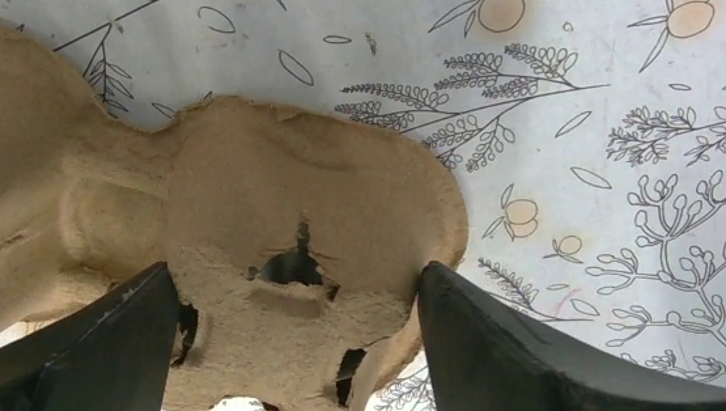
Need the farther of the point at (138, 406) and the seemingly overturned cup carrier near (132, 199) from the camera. The seemingly overturned cup carrier near (132, 199).
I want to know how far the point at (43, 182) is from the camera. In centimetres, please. 13.7 cm.
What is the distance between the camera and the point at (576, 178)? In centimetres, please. 17.3 cm.
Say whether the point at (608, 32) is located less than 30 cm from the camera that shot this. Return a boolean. True
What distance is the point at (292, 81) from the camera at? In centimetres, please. 15.7 cm.
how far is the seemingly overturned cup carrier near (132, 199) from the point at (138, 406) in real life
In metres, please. 0.063 m.
